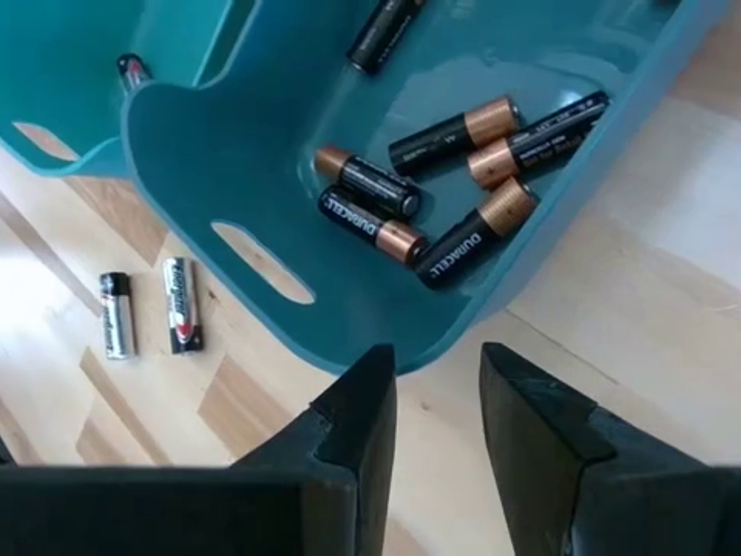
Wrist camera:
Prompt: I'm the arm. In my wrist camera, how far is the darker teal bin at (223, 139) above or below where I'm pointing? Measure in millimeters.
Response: up: 39

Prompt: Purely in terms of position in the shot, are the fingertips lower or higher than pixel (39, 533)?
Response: higher

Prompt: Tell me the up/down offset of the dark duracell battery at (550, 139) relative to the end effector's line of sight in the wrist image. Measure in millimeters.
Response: up: 42

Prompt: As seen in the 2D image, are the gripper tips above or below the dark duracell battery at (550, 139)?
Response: below

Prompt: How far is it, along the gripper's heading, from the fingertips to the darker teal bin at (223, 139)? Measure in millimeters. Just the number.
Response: 107

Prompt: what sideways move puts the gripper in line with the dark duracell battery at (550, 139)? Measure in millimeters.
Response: right: 45

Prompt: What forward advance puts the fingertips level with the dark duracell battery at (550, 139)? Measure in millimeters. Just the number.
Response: 77

